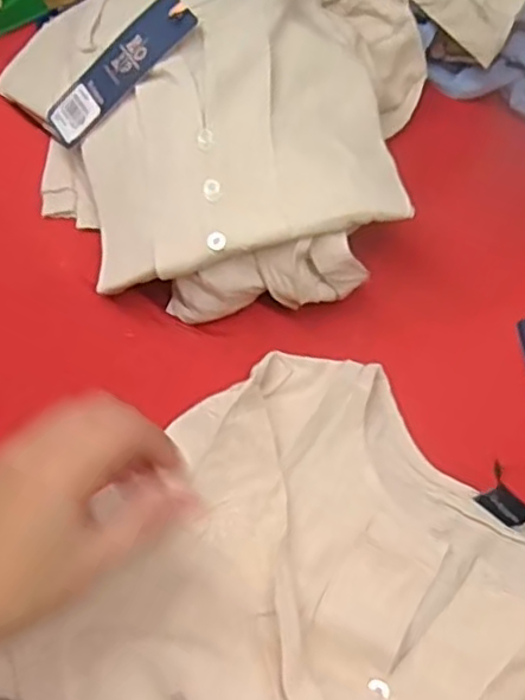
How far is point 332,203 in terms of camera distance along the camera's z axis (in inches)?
17.06

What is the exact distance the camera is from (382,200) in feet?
1.447

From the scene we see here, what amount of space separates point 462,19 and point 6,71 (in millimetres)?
340

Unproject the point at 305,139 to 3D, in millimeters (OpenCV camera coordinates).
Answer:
(26, -129, 453)

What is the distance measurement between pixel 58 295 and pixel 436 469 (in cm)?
25.7

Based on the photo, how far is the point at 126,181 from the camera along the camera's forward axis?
1.544 ft

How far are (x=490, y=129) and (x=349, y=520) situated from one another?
308 millimetres

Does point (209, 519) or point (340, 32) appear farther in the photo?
point (340, 32)

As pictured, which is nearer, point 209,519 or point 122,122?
point 209,519

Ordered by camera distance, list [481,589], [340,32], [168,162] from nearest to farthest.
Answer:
1. [481,589]
2. [168,162]
3. [340,32]

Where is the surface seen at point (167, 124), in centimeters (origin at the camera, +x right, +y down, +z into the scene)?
(-6.0, -14.2, 46.3)

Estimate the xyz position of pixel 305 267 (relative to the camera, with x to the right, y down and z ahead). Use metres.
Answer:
(0.025, -0.050, 0.443)

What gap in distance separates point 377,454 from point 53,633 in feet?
0.659

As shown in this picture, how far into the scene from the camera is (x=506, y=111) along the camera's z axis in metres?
0.550

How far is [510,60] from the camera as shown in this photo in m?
0.521

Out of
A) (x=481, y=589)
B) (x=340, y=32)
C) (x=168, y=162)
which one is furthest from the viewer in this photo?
(x=340, y=32)

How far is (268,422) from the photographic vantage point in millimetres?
436

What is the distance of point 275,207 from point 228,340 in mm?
92

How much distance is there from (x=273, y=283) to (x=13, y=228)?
0.187 meters

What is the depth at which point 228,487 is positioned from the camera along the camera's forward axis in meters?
0.418

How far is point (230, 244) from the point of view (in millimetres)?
429

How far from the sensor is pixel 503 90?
0.542 meters

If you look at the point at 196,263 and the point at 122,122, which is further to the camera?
the point at 122,122
